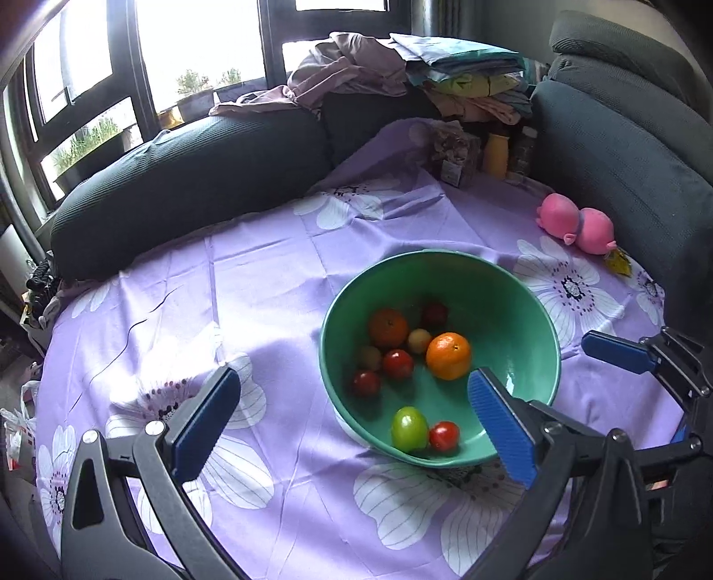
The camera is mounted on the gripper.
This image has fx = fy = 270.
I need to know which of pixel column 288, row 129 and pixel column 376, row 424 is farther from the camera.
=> pixel column 288, row 129
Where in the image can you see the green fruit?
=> column 409, row 428
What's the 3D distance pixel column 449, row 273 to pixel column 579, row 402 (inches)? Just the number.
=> 8.7
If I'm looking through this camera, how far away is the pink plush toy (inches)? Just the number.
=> 15.1
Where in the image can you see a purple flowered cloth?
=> column 267, row 290
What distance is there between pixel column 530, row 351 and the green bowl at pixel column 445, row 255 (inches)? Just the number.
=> 5.1
